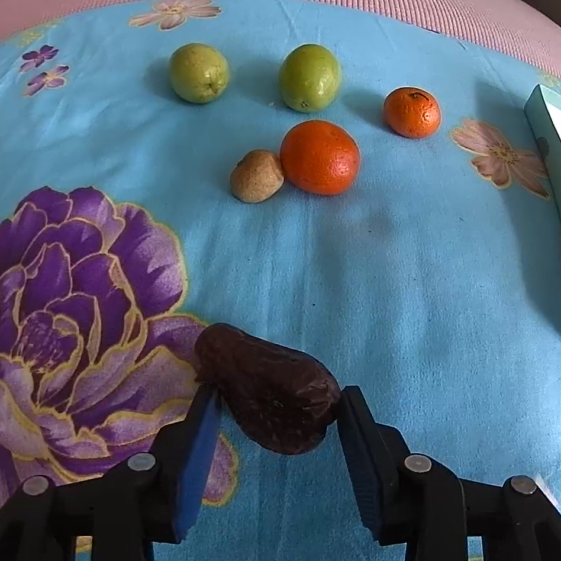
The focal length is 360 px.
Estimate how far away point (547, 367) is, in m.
0.140
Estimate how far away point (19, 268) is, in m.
0.140
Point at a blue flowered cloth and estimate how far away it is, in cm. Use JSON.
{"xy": [39, 253], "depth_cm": 14.4}
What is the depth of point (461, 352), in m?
0.141
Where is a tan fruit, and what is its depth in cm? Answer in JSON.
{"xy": [257, 176], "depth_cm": 15.7}
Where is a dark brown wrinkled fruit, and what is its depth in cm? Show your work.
Position in the image: (280, 395)
Endpoints: (245, 433), (278, 345)
Apparent size = sqrt((278 - 245)**2 + (433 - 345)**2) = 94 px
Actual size ~ 3.1 cm
Depth = focal length * actual size / apparent size = 360 * 3.1 / 94 = 11.9 cm
